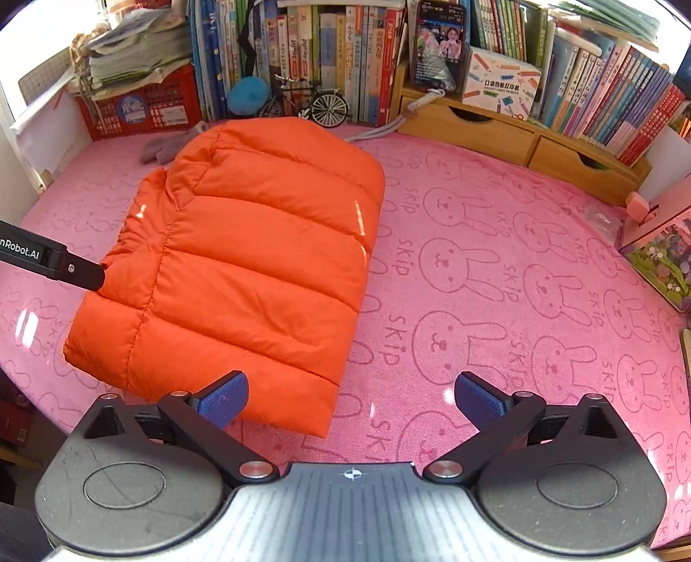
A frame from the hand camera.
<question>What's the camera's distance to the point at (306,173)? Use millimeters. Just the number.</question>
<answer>266</answer>
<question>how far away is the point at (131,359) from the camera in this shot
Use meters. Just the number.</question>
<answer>0.185</answer>
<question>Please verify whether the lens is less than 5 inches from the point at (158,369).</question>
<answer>no</answer>
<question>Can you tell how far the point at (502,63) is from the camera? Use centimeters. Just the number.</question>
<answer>34.9</answer>
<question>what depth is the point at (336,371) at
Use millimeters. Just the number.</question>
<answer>220</answer>
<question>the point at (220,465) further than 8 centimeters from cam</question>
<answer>no</answer>
